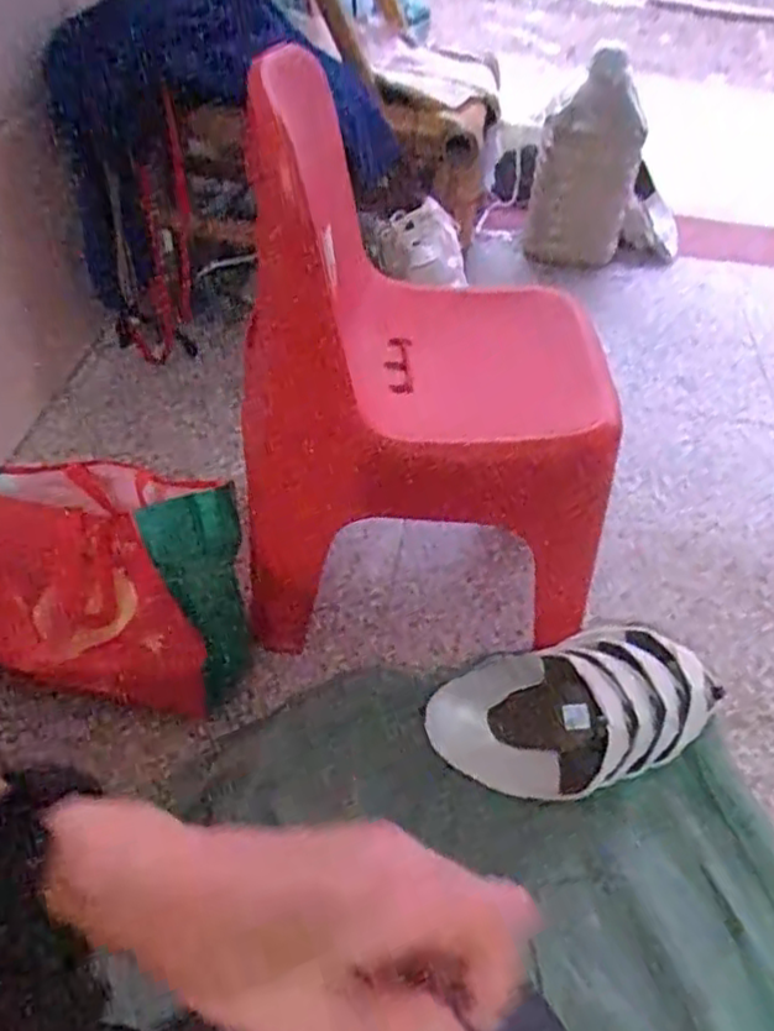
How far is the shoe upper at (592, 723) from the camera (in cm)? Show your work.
Opposite edges: (434, 751), (710, 672)
Physical size ≈ 32.2 cm
Size in the image = √((710 - 434)² + (751 - 672)²) = 287 px
Focal length ≈ 790 px
Depth = focal length × physical size / size in the image = 790 × 32.2 / 287 = 88.6 cm
